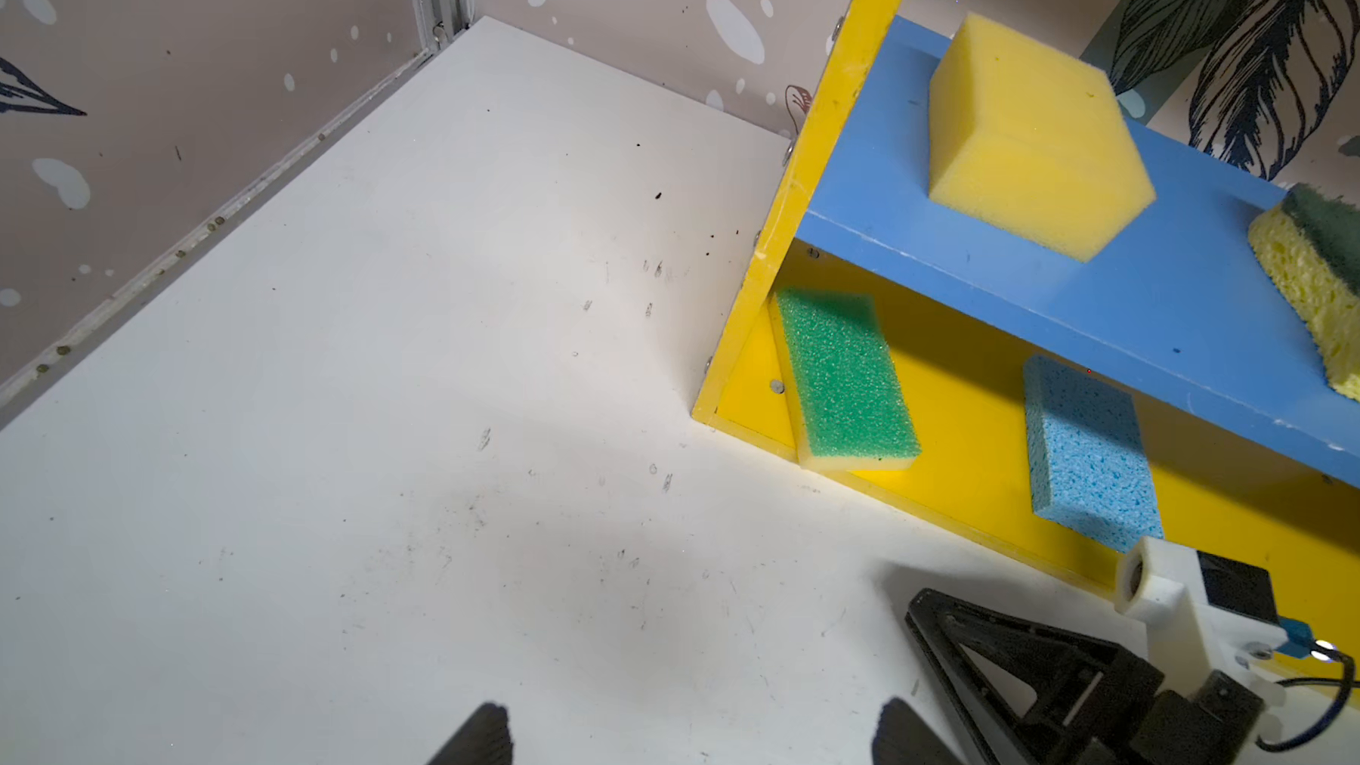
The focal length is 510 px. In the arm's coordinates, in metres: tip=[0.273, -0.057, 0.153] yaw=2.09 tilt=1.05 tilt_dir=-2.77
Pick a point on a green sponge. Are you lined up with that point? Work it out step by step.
Green sponge: pixel (843, 374)
Where the gripper would land, going straight down: (607, 750)
Gap right in the image ≈ 0.121 m
Gap up in the image ≈ 0.180 m
Image right, in the arm's axes = (cos(yaw), sin(yaw)) = (cos(2.09), sin(2.09)) = (-0.496, 0.868)
Image up, in the arm's axes = (-sin(yaw), cos(yaw)) = (-0.868, -0.496)
Move = gap right × image right + gap up × image up = 0.121 × (-0.496, 0.868) + 0.180 × (-0.868, -0.496) = (-0.216, 0.016) m
Target = tip + move = (0.273, -0.057) + (-0.216, 0.016) = (0.057, -0.041) m
Length of the move = √((-0.216)² + 0.016²) = 0.217 m
Lined up (within 0.02 m)? 0.217 ≥ 0.02, so no
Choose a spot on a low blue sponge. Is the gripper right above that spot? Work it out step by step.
Low blue sponge: pixel (1087, 444)
Where the gripper would land, going straight down: (607, 750)
Gap right in the image ≈ 0.292 m
Gap up in the image ≈ 0.158 m
Image right, in the arm's axes = (cos(yaw), sin(yaw)) = (cos(2.09), sin(2.09)) = (-0.496, 0.868)
Image up, in the arm's axes = (-sin(yaw), cos(yaw)) = (-0.868, -0.496)
Move = gap right × image right + gap up × image up = 0.292 × (-0.496, 0.868) + 0.158 × (-0.868, -0.496) = (-0.282, 0.175) m
Target = tip + move = (0.273, -0.057) + (-0.282, 0.175) = (-0.009, 0.118) m
Length of the move = √((-0.282)² + 0.175²) = 0.332 m
Lined up (within 0.02 m)? 0.332 ≥ 0.02, so no
